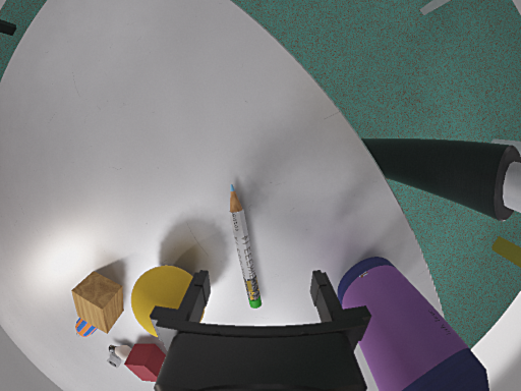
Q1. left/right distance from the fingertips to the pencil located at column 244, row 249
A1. left by 1.1 centimeters

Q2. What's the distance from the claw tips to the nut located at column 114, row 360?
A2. ~28.9 centimeters

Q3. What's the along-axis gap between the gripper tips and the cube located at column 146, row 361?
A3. ~0.7 centimeters

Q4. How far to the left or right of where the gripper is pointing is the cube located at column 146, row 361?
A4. left by 12.1 centimeters

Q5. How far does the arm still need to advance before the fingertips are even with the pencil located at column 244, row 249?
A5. ~2.8 centimeters

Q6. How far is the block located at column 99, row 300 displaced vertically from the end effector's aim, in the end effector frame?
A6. down by 4.3 centimeters

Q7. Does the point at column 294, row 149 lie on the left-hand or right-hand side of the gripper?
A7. right

